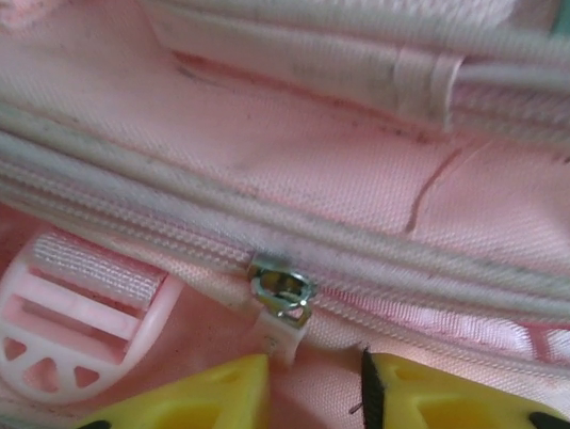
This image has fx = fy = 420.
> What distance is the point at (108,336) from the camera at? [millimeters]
approx. 93 mm
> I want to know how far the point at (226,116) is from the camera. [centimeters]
approx. 9.1 cm
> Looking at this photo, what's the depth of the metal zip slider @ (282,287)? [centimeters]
approx. 8.4 cm
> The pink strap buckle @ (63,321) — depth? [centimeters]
approx. 9.3 cm
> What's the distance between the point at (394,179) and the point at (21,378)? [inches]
approx. 3.6 in
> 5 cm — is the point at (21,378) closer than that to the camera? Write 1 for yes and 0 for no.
0
